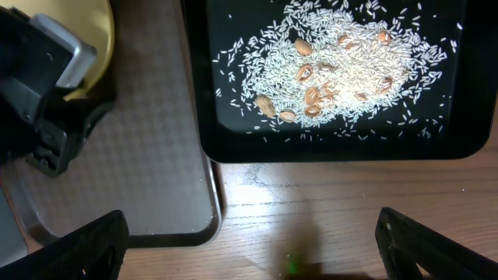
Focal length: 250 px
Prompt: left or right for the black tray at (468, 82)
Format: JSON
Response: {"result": "right"}

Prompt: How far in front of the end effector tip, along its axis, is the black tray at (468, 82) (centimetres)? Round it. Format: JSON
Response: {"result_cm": 17}

